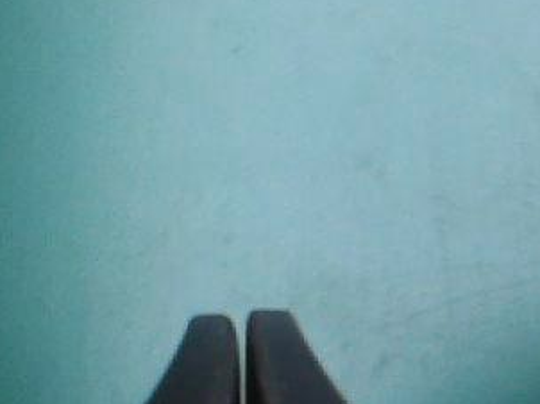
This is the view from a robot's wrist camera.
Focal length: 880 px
Find the depth of pixel (129, 347).
(A) 3.7in
(B) 5.6in
(C) 8.6in
(D) 13.1in
Answer: (D) 13.1in
Camera distance of pixel (227, 283)?
(A) 3.6in
(B) 13.7in
(C) 7.0in
(D) 26.8in
Answer: (B) 13.7in
Estimate the distance between the camera and pixel (517, 394).
(A) 3.3in
(B) 14.6in
(C) 7.0in
(D) 30.5in
Answer: (B) 14.6in
